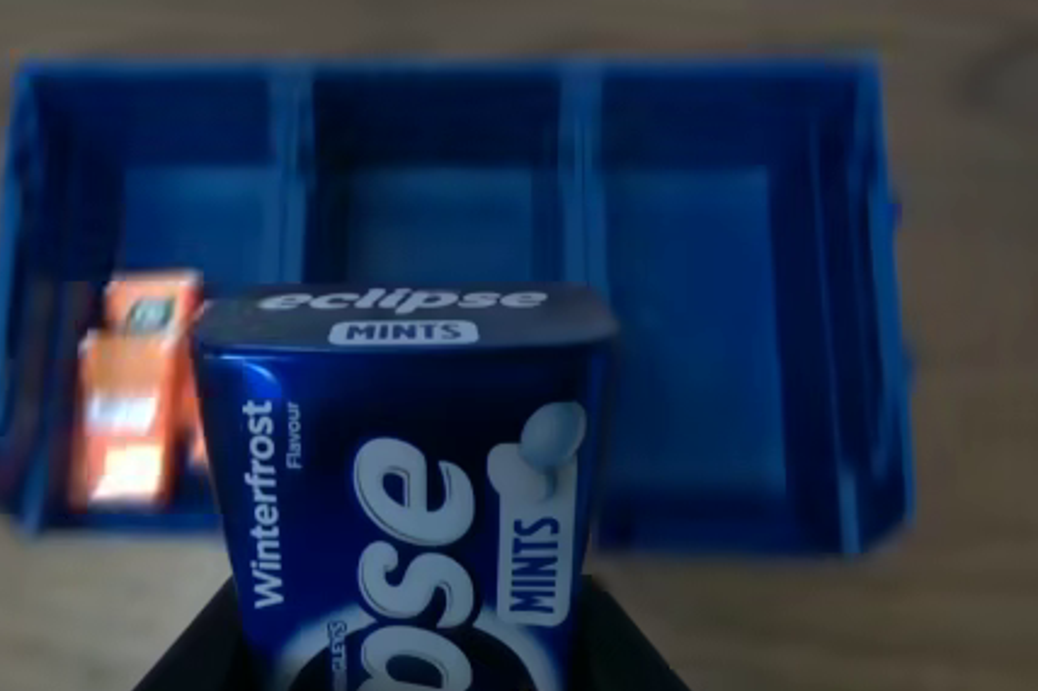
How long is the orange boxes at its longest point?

approx. 6.4cm

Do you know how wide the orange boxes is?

approx. 3.3cm

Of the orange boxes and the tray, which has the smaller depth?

the tray

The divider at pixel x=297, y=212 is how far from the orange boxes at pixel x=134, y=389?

approx. 9.9cm

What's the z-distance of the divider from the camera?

approx. 26.0cm

